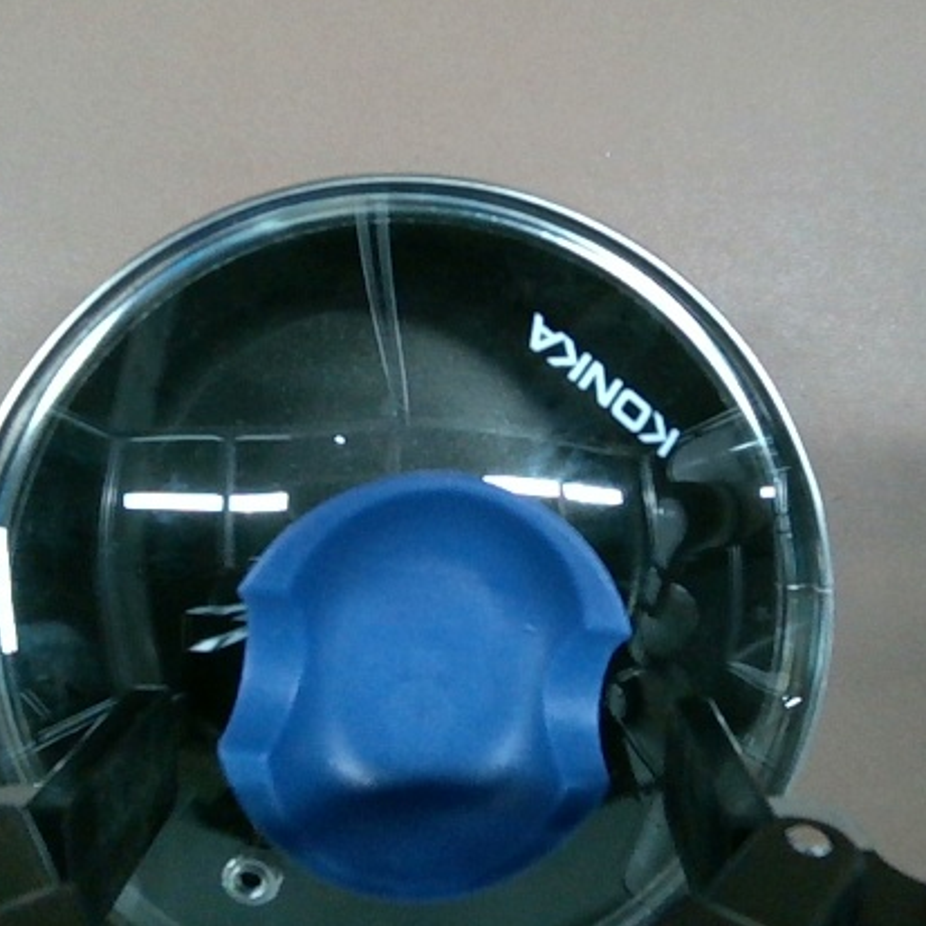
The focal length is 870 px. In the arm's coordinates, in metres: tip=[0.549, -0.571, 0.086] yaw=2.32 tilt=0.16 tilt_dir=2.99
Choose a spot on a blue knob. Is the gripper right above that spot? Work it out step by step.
Blue knob: at (424, 700)
Spot straight below the gripper: (421, 748)
Gap right in the picture ≈ -0.001 m
Gap up in the picture ≈ 0.022 m
Picture right, in the arm's axes = (cos(yaw), sin(yaw)) = (cos(2.32), sin(2.32)) = (-0.681, 0.732)
Picture up, in the arm's axes = (-sin(yaw), cos(yaw)) = (-0.732, -0.681)
Move = gap right · picture right + gap up · picture up = -0.001 · (-0.681, 0.732) + 0.022 · (-0.732, -0.681) = (-0.015, -0.016) m
Goal = tip + move = (0.549, -0.571) + (-0.015, -0.016) = (0.534, -0.587) m
Distance to move = √((-0.015)² + (-0.016)²) = 0.022 m
Lined up (within 0.02 m)? 0.022 ≥ 0.02, so no
